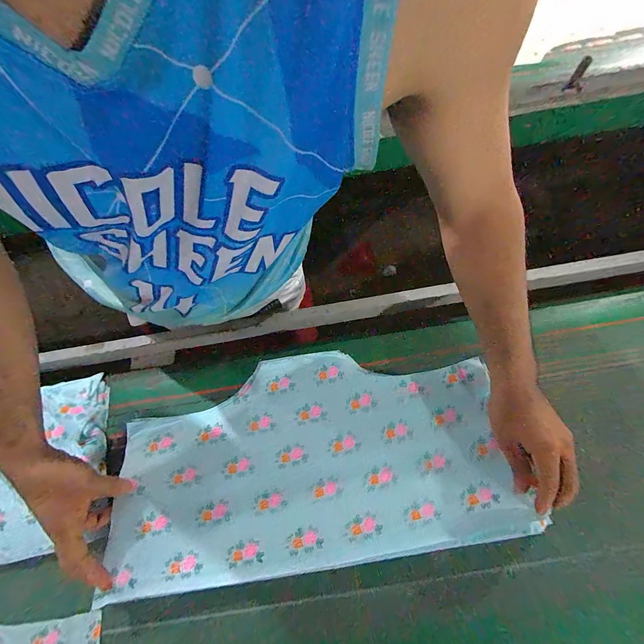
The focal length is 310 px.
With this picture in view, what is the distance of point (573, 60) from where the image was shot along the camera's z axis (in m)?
0.75

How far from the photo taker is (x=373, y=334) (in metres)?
0.54

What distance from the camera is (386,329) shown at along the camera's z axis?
53.9cm

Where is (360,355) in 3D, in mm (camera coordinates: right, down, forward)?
(66, 57, 531)

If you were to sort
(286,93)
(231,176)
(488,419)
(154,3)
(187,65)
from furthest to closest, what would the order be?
(488,419)
(231,176)
(286,93)
(187,65)
(154,3)

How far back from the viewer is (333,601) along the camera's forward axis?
427 mm

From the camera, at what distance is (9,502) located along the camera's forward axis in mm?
437

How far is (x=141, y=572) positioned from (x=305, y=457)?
0.786 ft

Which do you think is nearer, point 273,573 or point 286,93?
point 286,93

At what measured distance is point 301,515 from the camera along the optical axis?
407mm

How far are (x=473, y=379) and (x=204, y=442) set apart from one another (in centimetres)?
40.5

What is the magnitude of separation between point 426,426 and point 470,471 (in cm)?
7.5

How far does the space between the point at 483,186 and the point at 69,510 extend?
603 mm

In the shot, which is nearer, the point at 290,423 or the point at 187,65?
the point at 187,65

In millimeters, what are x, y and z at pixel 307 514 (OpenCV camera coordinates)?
(-19, 252, 407)

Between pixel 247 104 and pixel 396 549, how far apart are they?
472 millimetres

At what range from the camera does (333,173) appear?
24.3cm

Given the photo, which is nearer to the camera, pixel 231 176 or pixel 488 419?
pixel 231 176

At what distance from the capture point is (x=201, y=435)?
45.7 cm

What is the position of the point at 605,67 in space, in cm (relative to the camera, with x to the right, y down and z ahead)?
(76.6, -68.9, 83.8)

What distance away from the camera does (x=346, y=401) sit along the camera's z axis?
453 millimetres

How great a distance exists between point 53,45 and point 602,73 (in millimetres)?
1243

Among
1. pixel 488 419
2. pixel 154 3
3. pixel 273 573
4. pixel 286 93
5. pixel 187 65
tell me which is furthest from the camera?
pixel 488 419
